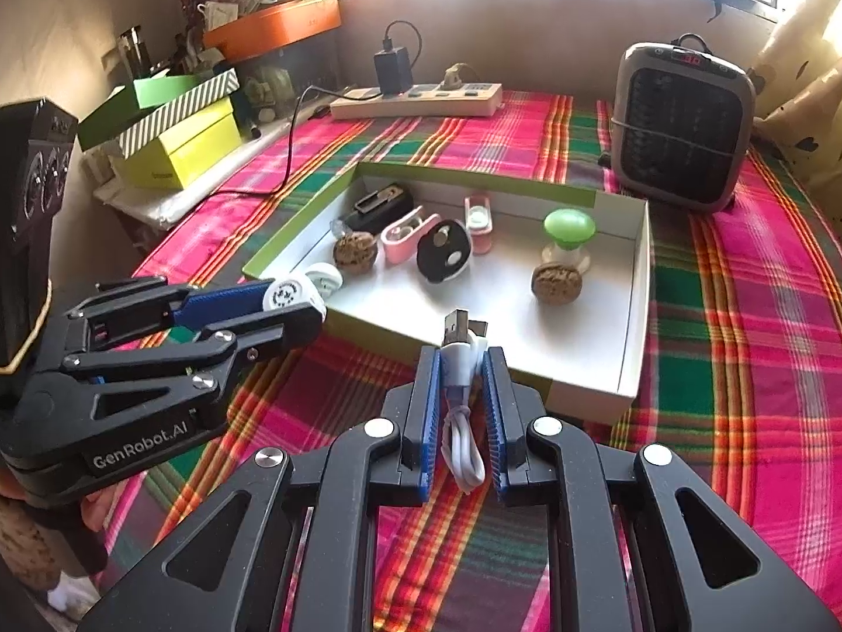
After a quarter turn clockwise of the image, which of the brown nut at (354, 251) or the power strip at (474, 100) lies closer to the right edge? the power strip
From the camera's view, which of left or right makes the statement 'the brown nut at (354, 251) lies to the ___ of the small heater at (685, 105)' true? left
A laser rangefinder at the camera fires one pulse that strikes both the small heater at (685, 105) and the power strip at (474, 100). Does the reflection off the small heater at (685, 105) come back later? no
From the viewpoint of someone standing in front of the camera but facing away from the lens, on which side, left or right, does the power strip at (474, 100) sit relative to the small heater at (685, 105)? left
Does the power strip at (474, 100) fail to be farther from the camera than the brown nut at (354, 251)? no
